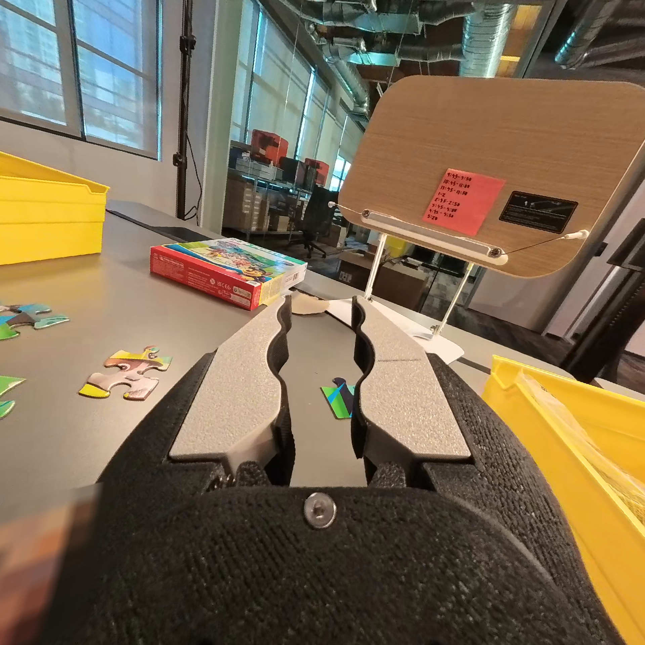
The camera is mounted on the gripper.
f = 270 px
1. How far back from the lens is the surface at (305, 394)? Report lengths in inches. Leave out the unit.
10.3
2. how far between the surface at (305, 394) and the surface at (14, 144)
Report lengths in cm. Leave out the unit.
324.3
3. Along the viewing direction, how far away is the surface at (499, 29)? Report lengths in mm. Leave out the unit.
2777
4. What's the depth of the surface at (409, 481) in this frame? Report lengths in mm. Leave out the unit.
67
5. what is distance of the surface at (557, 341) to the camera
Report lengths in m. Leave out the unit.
3.359
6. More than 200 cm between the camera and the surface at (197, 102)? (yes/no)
yes
